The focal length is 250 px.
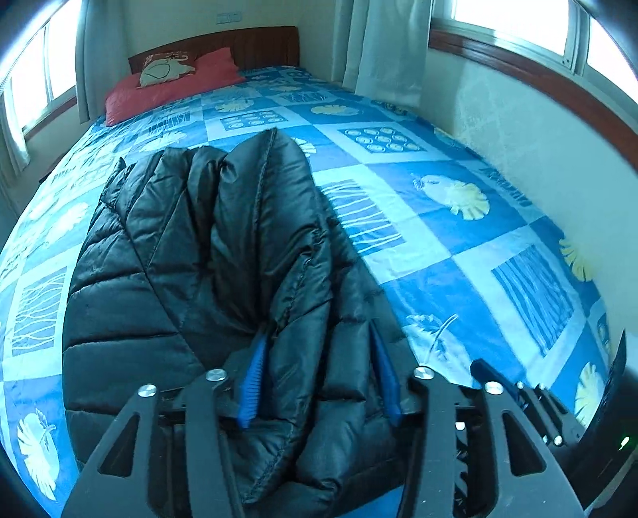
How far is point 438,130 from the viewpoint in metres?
0.564

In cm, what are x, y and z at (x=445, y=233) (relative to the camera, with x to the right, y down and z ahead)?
(16.5, -4.3, 29.7)

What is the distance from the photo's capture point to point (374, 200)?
1.076ft

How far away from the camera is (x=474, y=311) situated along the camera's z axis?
227 millimetres

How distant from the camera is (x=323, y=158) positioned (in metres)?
0.399

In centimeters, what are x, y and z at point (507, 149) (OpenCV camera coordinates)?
(45.7, -28.8, 42.5)

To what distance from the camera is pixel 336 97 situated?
0.706 m

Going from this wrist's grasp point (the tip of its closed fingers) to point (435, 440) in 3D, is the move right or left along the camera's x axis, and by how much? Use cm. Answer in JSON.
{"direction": "right", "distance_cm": 2.9}

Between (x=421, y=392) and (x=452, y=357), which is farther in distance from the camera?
(x=452, y=357)

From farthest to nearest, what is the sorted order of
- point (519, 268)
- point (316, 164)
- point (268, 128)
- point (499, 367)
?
point (268, 128) → point (316, 164) → point (519, 268) → point (499, 367)

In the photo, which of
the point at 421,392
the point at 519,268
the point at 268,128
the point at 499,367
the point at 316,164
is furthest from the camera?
the point at 268,128

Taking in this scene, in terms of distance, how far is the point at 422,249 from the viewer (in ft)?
0.910

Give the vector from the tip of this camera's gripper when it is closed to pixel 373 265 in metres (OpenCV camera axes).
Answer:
(0.054, -0.035, 0.126)

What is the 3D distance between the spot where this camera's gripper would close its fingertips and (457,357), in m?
0.154

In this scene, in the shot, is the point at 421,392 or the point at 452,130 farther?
the point at 452,130

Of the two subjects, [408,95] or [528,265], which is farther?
[408,95]

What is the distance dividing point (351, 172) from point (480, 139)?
42.2 centimetres

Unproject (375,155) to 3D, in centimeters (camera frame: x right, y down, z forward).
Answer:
(9.8, -20.7, 42.2)

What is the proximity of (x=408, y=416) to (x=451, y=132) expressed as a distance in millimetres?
726

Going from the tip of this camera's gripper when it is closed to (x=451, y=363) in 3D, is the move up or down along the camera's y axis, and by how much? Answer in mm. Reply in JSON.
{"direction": "down", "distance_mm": 58}

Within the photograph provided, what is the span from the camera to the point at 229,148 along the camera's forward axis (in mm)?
413

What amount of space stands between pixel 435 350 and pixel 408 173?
309mm

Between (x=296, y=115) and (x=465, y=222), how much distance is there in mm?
496

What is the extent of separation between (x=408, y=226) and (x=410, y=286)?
0.094 metres

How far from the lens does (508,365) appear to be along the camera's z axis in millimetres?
185

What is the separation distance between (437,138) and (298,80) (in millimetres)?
824

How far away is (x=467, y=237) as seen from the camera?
0.297 m
